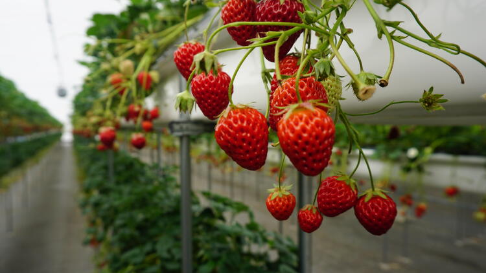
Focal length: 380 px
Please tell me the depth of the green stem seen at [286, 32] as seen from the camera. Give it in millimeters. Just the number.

226

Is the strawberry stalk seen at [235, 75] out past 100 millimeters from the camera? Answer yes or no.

Yes.

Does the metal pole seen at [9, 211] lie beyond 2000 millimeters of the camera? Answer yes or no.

Yes.

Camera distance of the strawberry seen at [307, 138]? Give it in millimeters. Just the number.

204

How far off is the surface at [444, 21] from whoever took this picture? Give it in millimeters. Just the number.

325

